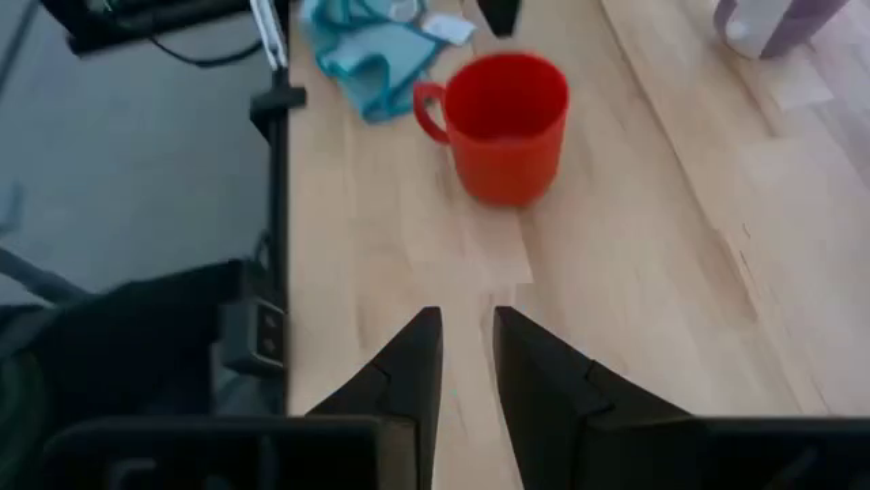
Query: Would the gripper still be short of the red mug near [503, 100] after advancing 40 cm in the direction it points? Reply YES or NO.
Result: NO
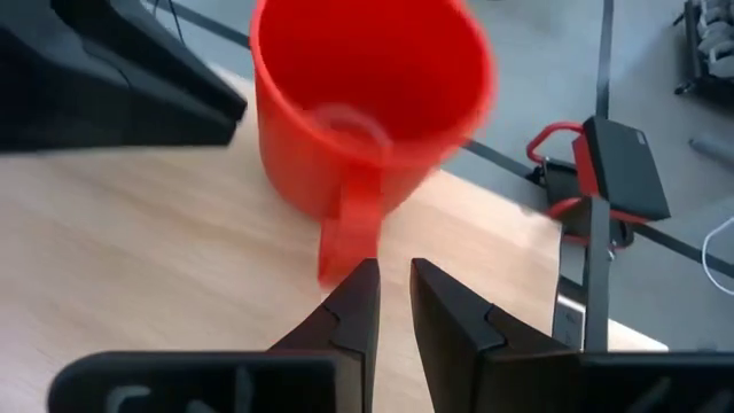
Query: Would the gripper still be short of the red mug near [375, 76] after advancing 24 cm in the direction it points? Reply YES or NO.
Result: NO
